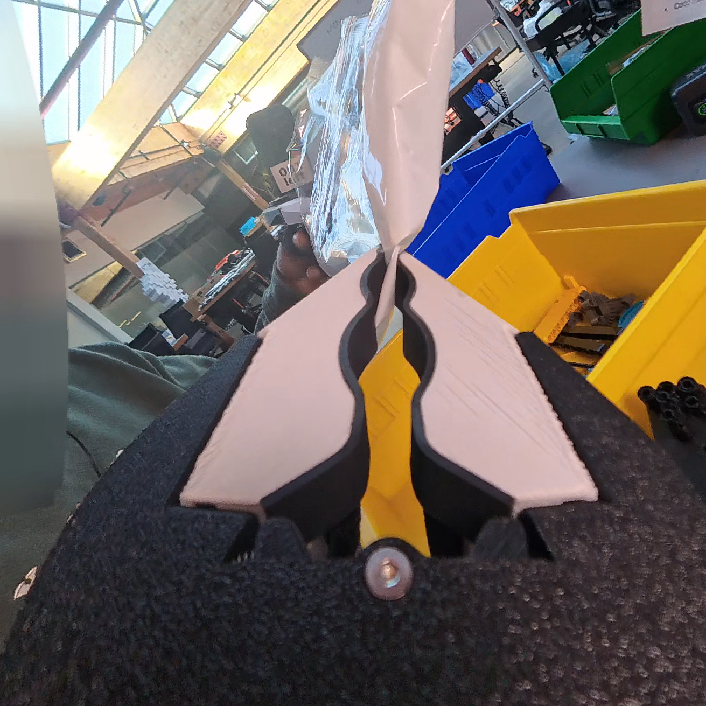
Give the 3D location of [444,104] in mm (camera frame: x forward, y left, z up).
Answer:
(109, -25, 69)

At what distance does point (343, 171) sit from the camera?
0.453ft

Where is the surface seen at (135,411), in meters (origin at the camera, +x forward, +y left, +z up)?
(0.449, 0.204, -0.048)

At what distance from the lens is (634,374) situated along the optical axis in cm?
19.5

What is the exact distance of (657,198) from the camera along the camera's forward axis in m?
0.24

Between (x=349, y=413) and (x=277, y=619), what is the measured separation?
33 mm

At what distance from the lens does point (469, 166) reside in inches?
28.12

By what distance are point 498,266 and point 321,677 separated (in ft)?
1.26

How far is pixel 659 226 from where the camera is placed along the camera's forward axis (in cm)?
25.3

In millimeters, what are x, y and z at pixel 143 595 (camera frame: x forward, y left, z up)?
(60, 25, -28)

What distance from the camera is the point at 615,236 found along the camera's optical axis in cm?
29.2

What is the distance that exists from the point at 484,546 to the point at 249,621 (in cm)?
3.0

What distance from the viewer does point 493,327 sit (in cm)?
9.6

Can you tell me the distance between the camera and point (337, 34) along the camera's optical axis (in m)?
2.05

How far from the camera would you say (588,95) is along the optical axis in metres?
0.59
